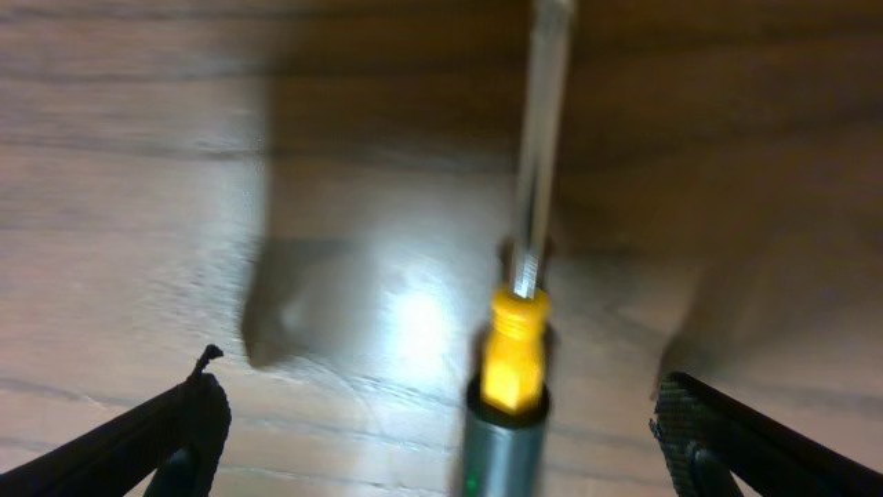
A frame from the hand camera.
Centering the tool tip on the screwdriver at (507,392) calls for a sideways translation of 0.5 inches to the right.
